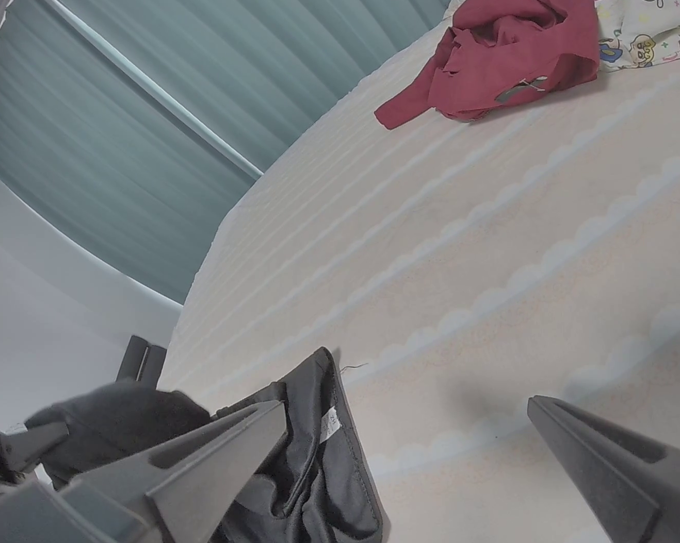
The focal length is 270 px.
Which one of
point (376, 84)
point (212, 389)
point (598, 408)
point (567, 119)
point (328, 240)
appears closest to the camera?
point (598, 408)

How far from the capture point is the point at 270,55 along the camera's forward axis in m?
1.150

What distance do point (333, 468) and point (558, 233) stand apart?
0.236 metres

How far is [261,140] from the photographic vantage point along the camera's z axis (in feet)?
4.843

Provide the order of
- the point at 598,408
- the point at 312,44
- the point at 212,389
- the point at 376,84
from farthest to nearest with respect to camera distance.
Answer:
the point at 312,44
the point at 376,84
the point at 212,389
the point at 598,408

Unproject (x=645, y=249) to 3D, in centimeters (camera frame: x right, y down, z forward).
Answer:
(17.0, -1.3, 8.9)

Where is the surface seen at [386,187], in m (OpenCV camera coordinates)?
(0.058, -0.109, 0.334)

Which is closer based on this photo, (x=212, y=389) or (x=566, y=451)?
(x=566, y=451)

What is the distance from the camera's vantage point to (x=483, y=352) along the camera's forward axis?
0.476 feet

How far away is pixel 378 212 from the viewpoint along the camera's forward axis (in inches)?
12.46

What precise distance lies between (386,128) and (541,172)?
0.353 m

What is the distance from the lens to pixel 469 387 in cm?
14.1

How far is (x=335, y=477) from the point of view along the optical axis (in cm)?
17.0

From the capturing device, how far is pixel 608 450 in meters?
0.035

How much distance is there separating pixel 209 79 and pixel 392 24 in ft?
3.260

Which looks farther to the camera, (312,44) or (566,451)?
(312,44)

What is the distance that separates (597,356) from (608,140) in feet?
0.574

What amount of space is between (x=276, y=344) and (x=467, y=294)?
9.79 inches

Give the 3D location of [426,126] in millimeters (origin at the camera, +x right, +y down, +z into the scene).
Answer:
(120, -215, 348)

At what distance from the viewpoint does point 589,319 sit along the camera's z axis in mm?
104

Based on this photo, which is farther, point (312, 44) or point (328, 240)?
point (312, 44)

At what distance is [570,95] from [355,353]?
1.099 ft

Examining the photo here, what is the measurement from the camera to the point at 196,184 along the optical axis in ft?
5.360
